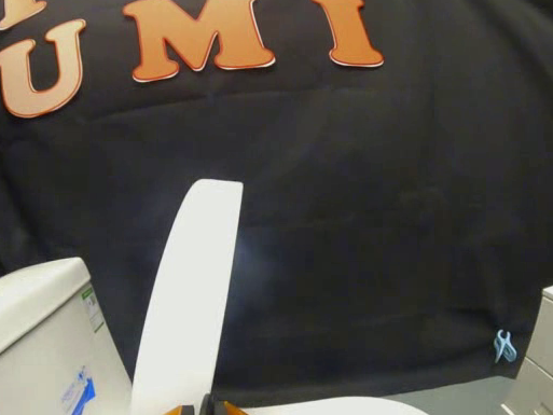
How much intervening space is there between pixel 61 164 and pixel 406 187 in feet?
3.323

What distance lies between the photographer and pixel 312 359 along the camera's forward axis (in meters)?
1.039

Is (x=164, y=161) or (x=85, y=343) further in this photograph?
(x=164, y=161)

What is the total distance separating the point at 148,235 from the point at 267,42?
0.732m

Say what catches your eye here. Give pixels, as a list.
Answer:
- white toilet lid [193, 296]

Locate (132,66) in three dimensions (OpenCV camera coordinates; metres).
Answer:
(-0.377, -0.482, 0.877)

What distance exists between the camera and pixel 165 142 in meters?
0.922

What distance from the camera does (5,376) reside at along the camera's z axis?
0.220m

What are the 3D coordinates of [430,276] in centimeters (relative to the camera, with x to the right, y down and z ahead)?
(50.2, 22.5, 103.9)

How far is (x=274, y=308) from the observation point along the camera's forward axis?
1.009 metres

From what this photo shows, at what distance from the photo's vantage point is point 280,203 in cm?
97.7

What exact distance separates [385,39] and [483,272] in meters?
0.906

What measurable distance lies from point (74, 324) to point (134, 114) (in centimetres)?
71.3

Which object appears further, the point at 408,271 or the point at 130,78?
the point at 408,271

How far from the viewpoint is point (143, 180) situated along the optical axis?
93.0 centimetres

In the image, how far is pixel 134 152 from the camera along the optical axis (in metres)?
0.915

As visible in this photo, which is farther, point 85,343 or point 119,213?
point 119,213

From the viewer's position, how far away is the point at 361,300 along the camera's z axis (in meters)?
1.027
